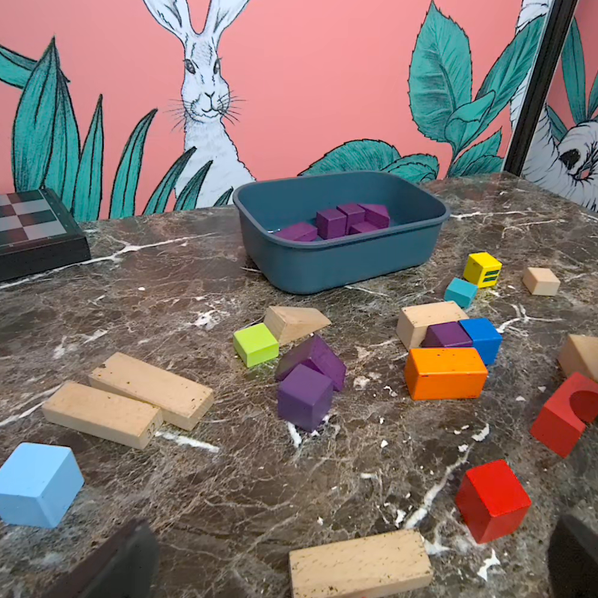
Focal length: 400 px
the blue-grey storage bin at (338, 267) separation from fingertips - 0.346 m.
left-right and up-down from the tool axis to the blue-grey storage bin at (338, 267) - 0.012 m to the left, 0.068 m down.
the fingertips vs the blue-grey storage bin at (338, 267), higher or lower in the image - Lower.
